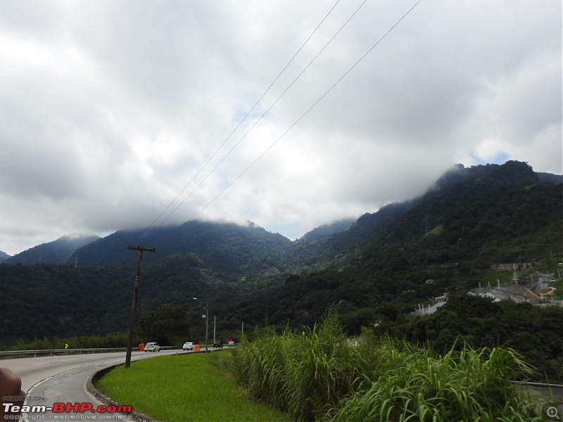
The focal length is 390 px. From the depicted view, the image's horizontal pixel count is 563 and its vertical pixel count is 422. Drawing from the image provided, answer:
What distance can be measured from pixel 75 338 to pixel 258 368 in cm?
4396

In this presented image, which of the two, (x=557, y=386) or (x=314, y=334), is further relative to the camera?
(x=557, y=386)

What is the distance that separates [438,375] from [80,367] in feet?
77.9

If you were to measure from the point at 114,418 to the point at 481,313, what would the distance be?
39.3 meters

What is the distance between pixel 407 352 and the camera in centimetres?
852

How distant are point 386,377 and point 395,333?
33.0 metres

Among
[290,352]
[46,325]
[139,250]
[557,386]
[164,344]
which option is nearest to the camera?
[290,352]

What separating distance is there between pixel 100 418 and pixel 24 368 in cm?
1714

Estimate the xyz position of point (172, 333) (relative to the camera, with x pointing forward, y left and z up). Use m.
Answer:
(64.50, 18.04, -20.26)

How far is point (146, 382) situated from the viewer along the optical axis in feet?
47.3

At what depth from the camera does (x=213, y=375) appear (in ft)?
57.0

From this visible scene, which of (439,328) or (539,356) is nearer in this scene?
(539,356)

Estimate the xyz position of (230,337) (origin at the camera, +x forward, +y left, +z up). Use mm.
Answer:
(75500, 9912, -24676)

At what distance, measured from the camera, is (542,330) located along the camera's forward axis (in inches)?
1437

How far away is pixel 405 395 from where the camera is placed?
5.82 meters

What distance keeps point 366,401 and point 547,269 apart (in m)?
84.1

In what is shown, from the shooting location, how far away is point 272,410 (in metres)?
9.74

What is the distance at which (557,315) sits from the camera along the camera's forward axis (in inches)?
1538

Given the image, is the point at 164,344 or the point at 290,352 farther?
the point at 164,344

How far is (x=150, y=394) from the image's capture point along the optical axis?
1147 cm

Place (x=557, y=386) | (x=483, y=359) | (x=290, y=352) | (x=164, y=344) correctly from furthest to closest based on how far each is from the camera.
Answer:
(x=164, y=344), (x=557, y=386), (x=290, y=352), (x=483, y=359)

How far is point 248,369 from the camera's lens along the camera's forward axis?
12.8 meters

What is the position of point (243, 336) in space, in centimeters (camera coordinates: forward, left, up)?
(1548, 153, -500)
